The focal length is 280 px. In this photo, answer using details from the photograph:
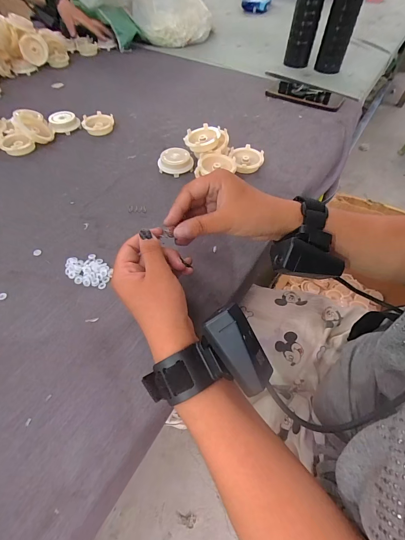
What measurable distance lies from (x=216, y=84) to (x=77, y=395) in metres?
0.724

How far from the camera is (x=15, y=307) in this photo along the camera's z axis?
30.7 cm

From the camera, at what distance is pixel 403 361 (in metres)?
0.216

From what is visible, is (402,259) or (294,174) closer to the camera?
(402,259)

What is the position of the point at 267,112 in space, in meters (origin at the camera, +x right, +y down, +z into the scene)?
(0.140, -0.340, 0.596)

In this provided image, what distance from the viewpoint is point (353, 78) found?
724 mm

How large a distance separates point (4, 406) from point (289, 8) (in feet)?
4.926

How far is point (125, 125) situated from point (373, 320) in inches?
21.67

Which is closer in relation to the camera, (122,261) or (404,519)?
(404,519)

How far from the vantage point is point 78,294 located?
0.317 metres

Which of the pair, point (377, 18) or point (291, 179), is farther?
point (377, 18)

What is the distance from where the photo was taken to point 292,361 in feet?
1.236

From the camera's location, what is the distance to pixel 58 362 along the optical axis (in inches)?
10.55

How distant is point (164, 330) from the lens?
23.0 centimetres

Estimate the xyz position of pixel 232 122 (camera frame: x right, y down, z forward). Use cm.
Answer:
(6.3, -30.7, 57.3)

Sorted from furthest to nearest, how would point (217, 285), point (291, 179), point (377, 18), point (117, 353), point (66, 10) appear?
point (377, 18) > point (66, 10) > point (291, 179) > point (217, 285) > point (117, 353)

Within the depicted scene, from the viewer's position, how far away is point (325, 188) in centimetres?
55.4

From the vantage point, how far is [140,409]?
247 millimetres

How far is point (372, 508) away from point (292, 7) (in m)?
1.497

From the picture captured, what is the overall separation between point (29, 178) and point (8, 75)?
1.407ft

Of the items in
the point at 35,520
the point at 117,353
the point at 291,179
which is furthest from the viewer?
the point at 291,179

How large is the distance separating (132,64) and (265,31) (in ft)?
1.588

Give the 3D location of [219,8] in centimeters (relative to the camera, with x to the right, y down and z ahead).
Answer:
(6.5, -98.0, 103.6)
